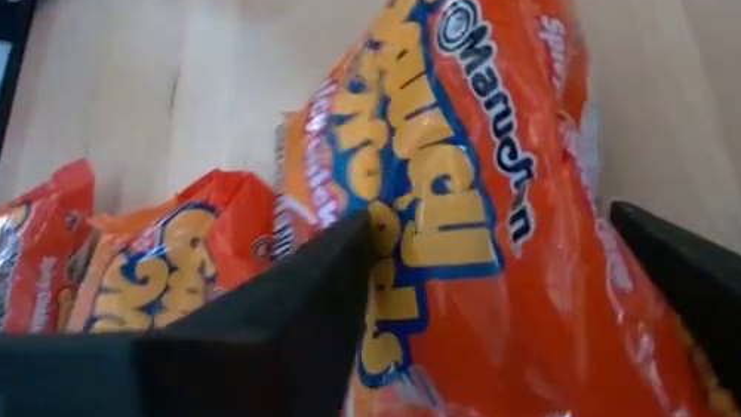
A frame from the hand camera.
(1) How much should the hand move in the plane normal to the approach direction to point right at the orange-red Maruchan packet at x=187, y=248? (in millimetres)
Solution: It's 95 mm to the left and 30 mm down in the gripper's frame.
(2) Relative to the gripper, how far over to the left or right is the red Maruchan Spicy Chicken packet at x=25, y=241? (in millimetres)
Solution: Probably 203 mm to the left.
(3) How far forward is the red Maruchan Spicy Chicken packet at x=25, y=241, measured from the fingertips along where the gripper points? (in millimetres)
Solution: Roughly 97 mm.
